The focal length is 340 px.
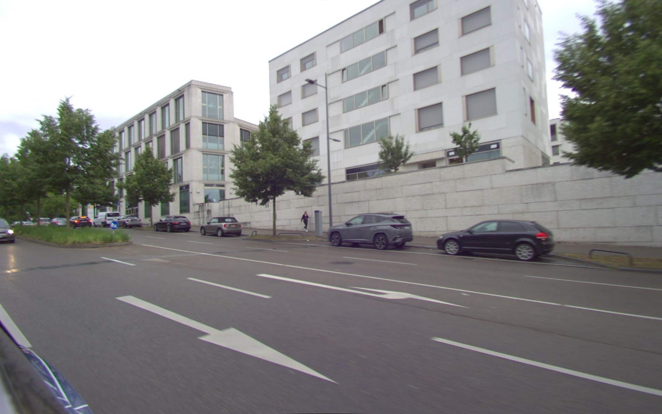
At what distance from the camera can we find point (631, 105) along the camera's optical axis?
968 cm

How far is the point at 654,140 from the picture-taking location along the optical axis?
9.67 m

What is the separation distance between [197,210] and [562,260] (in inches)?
1491

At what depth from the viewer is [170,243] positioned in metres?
19.4

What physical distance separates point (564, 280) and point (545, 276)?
70 cm

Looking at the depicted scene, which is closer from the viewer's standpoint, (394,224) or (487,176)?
(394,224)

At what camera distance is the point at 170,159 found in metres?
46.6

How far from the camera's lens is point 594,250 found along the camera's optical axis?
14.0 meters

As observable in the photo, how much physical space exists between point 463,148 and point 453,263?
40.1 feet

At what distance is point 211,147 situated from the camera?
44.4 m

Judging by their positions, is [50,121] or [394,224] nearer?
[394,224]

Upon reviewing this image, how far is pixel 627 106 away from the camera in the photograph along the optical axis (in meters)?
9.73

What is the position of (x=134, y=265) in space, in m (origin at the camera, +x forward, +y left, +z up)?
(10.32, 5.75, -1.73)

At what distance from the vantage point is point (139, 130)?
54.9 m

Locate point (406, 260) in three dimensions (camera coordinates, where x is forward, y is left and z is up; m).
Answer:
(12.15, -2.85, -1.88)

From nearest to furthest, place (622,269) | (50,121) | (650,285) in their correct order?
(650,285), (622,269), (50,121)

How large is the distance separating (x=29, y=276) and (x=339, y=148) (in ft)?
89.3

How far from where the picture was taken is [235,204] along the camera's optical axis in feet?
119

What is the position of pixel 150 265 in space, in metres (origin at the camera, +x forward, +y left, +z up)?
(10.34, 5.27, -1.73)

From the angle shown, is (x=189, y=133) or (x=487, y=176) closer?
(x=487, y=176)

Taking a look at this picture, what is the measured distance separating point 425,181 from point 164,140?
4013cm

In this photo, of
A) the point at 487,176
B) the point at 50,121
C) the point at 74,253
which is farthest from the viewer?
the point at 50,121

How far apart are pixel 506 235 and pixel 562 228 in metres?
7.43
